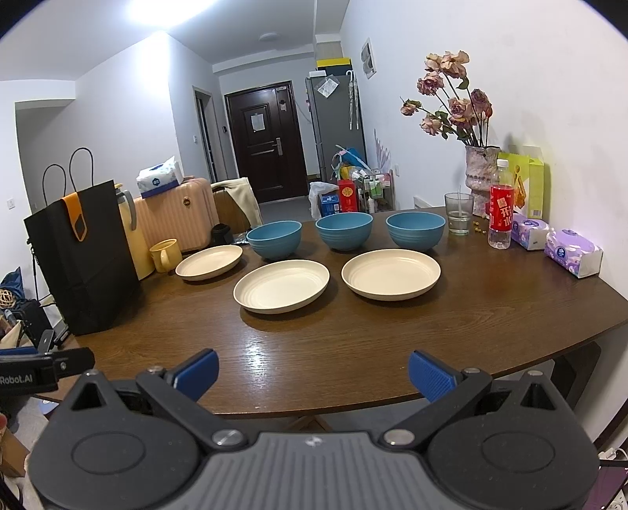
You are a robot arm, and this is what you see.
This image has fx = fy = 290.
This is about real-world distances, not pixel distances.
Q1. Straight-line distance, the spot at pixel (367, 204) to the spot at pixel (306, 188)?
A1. About 2953 mm.

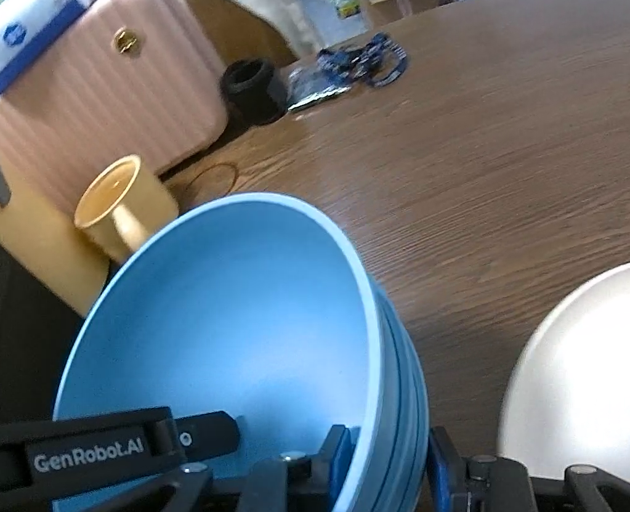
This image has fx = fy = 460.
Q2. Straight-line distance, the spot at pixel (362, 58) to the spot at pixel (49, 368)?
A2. About 460 mm.

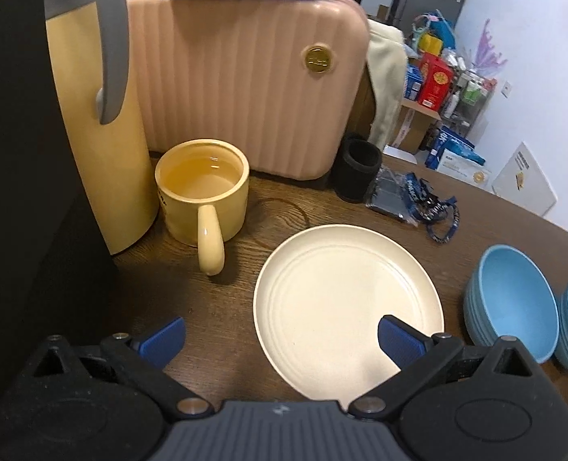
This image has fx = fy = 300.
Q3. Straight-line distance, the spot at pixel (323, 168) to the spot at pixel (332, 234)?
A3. About 88 mm.

